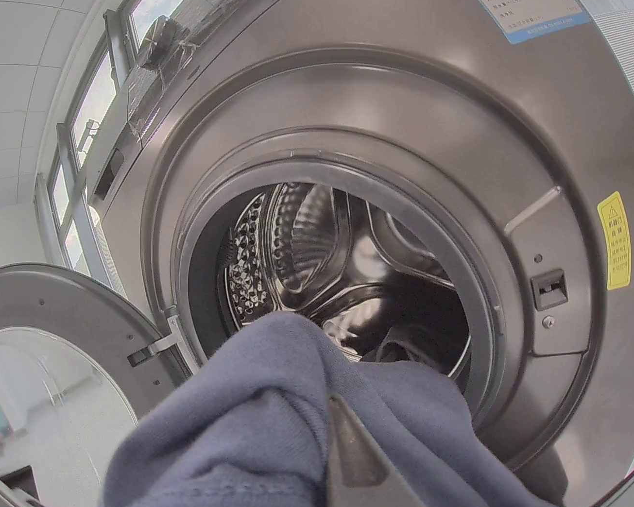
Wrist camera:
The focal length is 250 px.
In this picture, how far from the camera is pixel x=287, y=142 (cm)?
17.1
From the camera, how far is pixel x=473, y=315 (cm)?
14.1
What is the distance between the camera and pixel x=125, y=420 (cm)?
22.8
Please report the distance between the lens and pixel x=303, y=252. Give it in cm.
53.3
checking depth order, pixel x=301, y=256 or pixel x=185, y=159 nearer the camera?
pixel x=185, y=159
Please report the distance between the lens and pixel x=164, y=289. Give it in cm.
29.0
